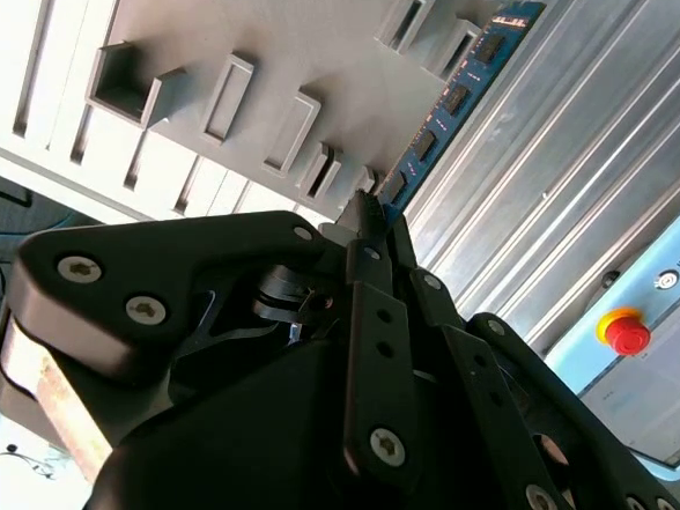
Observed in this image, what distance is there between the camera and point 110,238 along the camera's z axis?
0.282 ft

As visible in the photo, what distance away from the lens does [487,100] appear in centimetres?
31.1

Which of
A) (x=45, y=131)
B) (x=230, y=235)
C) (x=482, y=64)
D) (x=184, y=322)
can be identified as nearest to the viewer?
(x=184, y=322)

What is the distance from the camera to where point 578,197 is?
0.345 m

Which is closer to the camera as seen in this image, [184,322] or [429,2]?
[184,322]

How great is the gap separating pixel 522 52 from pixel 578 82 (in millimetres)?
46

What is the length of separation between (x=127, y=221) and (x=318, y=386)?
32.3 cm

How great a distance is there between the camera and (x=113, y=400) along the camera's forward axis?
0.071 meters

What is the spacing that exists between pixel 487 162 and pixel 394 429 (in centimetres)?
29.4

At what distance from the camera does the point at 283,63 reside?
0.960ft

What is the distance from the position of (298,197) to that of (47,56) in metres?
0.187

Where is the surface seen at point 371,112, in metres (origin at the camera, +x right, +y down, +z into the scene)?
(0.021, -0.095, 0.308)

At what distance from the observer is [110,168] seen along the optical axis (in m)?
0.334

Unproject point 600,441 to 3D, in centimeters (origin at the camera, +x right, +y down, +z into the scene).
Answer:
(5.5, 3.9, 9.5)

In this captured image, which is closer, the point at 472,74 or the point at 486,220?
the point at 472,74

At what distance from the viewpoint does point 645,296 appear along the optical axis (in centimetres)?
34.5

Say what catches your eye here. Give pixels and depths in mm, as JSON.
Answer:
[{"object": "red stop button", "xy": [623, 329], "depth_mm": 341}]

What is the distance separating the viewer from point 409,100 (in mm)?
304
